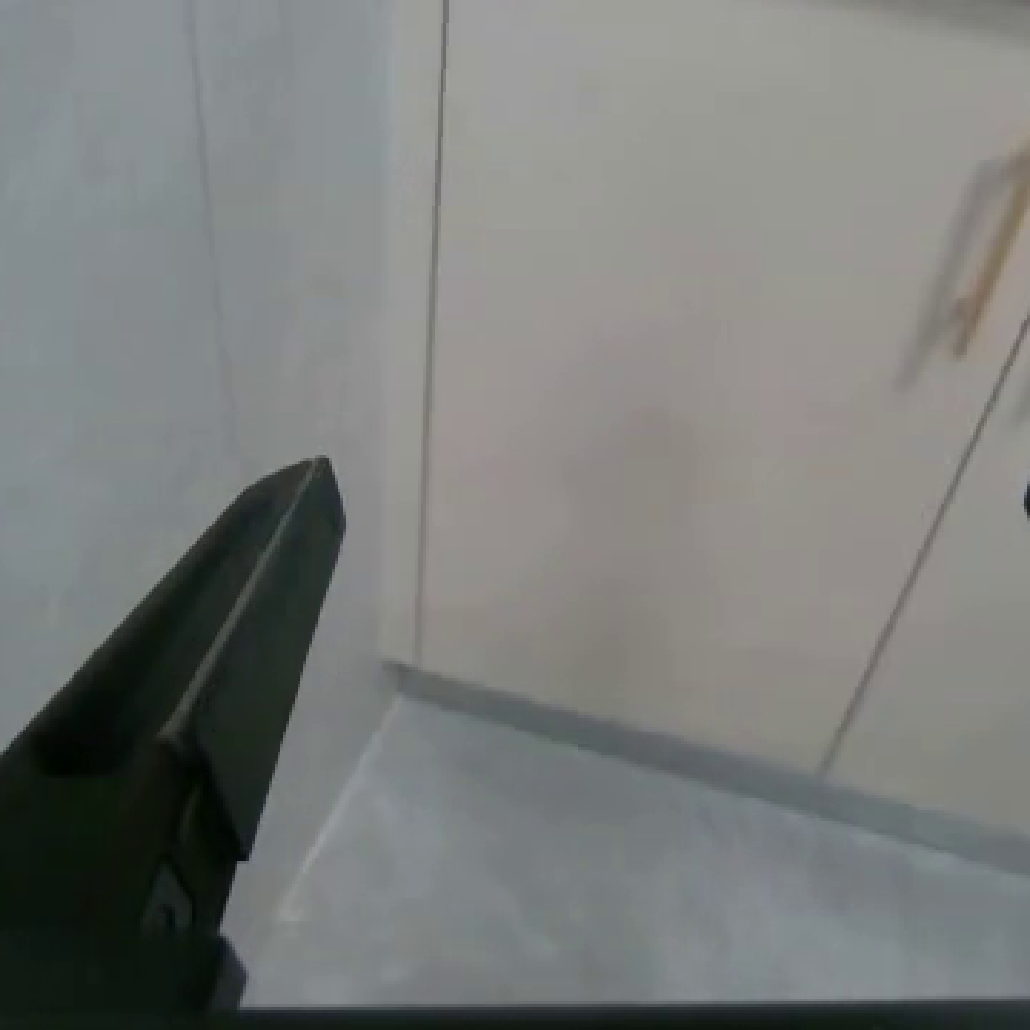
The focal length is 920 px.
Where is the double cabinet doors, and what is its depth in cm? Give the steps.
Location: (854, 430)
Opposite edges: (436, 360), (991, 390)
Span in the image = √((991 − 436)² + (390 − 360)²) = 556 px
Real span ≈ 40.4 cm
Depth = focal length × real span / span in the image = 920 × 40.4 / 556 = 66.8 cm
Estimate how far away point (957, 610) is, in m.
0.745
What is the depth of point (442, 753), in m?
0.959
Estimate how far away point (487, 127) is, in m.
0.595
